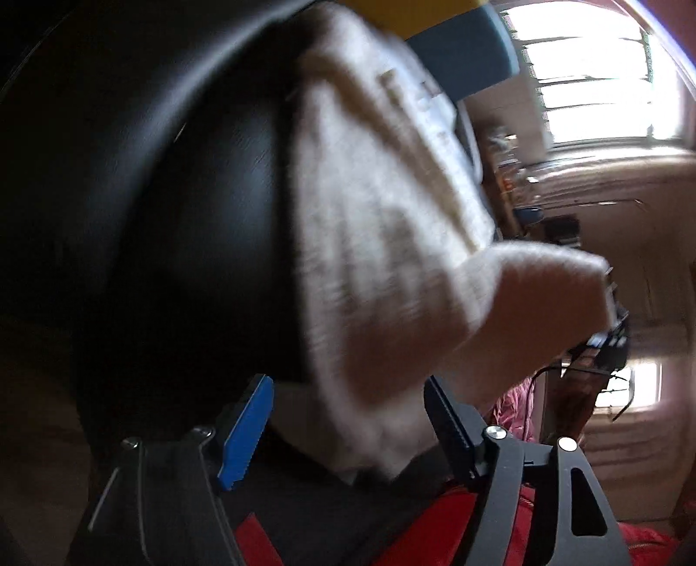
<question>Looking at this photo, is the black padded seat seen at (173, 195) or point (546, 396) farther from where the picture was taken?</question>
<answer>point (546, 396)</answer>
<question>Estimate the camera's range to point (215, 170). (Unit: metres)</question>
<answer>0.116 metres</answer>
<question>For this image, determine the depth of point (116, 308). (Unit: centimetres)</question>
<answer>7.9 centimetres</answer>
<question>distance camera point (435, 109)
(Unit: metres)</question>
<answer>0.670 metres</answer>
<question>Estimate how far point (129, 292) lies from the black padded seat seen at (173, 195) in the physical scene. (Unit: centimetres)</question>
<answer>5.0 centimetres</answer>
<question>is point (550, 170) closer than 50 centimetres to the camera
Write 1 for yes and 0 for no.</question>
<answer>0</answer>
